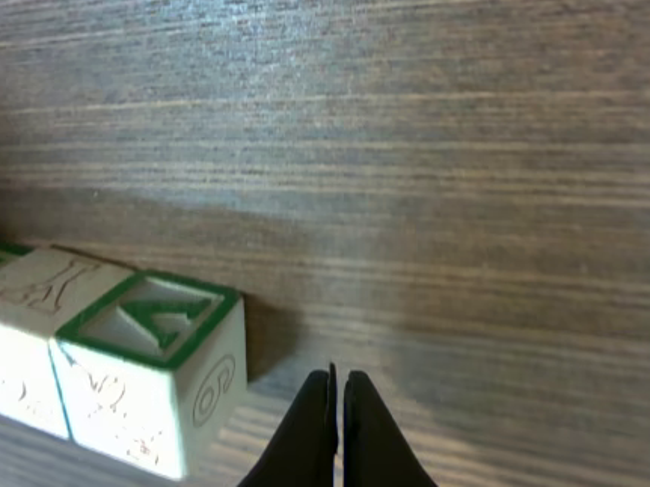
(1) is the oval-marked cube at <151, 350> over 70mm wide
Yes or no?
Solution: no
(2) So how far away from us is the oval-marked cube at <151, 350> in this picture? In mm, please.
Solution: The oval-marked cube at <151, 350> is at a depth of 96mm.
